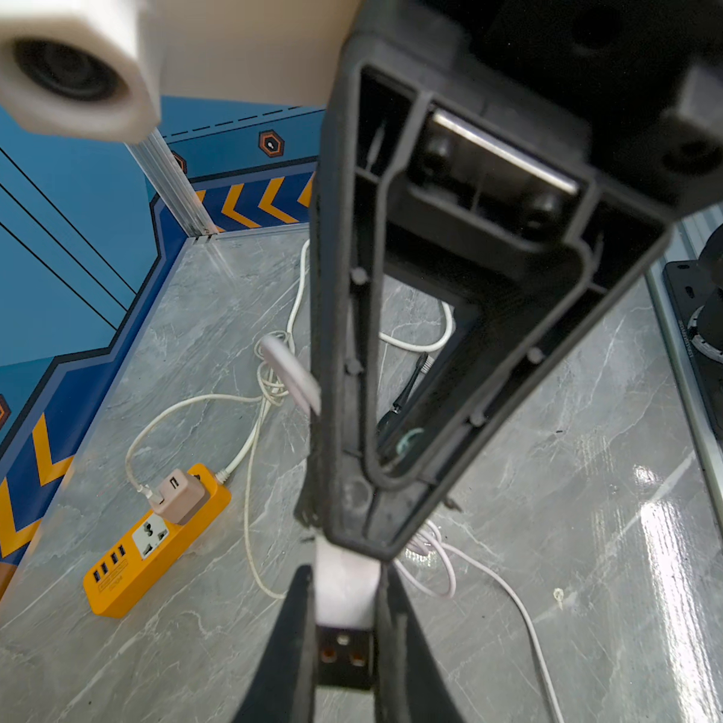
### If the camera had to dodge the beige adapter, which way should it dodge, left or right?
Right.

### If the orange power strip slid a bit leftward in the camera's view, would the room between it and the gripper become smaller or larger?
Larger.

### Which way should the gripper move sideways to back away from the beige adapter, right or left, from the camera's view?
Right.

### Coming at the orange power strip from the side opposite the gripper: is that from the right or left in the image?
Left.

